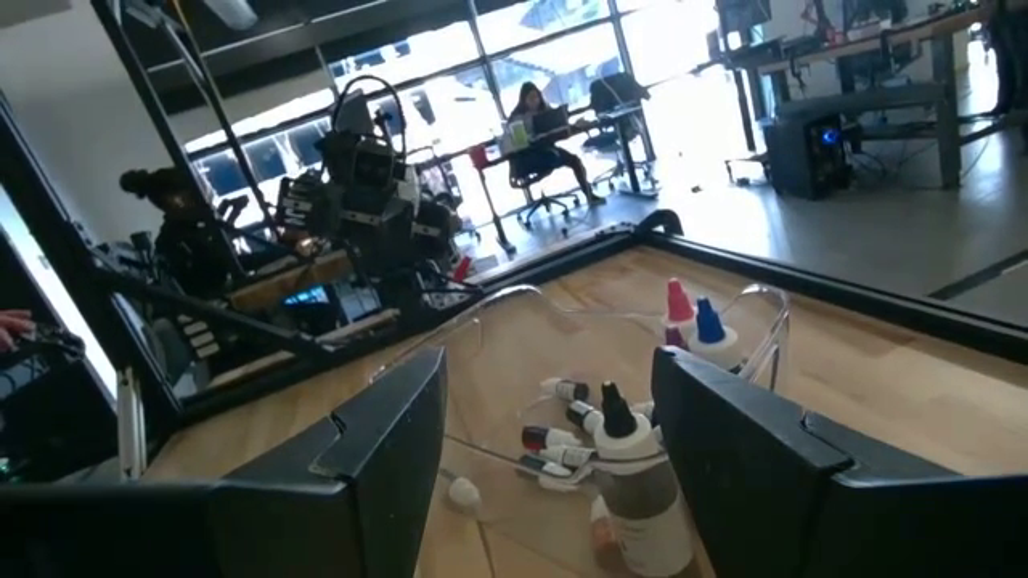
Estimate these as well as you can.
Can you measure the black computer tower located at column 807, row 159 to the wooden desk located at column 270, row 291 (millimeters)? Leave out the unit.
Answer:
3049
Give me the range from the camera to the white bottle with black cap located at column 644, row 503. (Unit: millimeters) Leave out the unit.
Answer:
234
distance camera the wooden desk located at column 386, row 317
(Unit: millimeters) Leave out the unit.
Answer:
791
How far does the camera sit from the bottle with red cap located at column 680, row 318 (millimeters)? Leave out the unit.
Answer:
320
